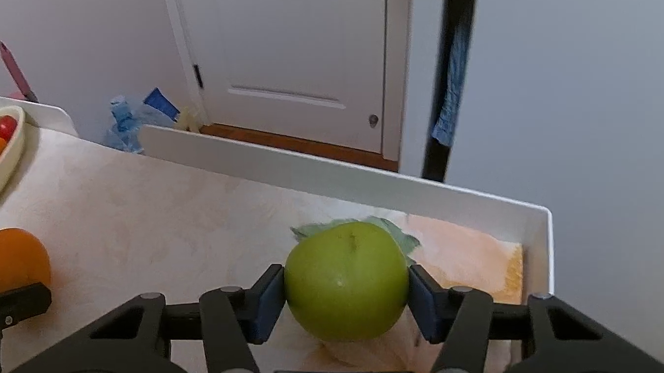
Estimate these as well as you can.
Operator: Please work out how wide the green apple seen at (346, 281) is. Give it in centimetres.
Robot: The green apple seen at (346, 281) is roughly 4.3 cm across.
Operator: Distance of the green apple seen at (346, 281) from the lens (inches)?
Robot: From the lens, the green apple seen at (346, 281) is about 4.5 in away.
